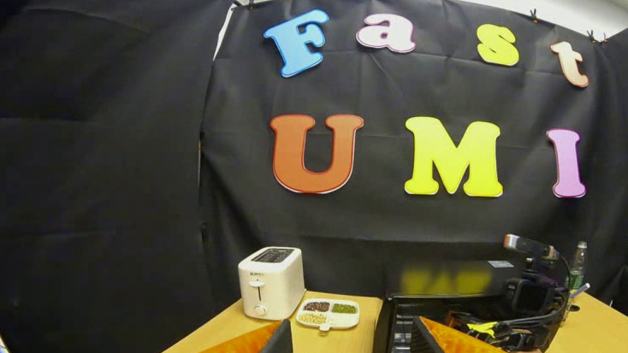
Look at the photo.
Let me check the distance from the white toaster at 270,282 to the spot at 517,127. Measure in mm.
About 931 mm.

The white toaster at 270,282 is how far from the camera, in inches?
About 21.2 in.

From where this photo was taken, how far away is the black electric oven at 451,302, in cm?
About 30.6 cm.

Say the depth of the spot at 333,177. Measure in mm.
About 853 mm.

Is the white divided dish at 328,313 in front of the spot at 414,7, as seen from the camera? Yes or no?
Yes.

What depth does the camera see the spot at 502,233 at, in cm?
About 70.6 cm.

